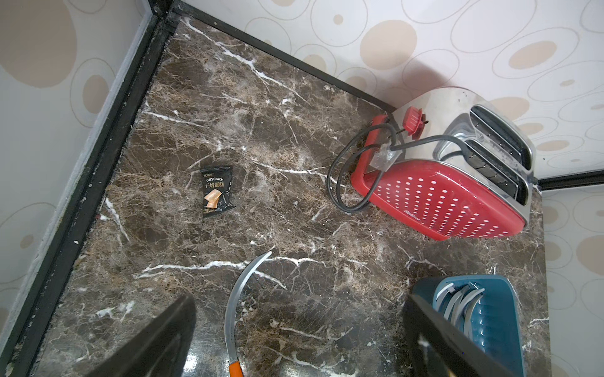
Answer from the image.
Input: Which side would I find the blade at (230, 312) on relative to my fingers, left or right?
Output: left
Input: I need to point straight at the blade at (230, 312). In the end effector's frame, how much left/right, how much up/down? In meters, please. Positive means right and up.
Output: [-0.112, -0.236]
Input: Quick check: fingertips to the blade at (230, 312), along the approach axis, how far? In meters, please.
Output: 0.158
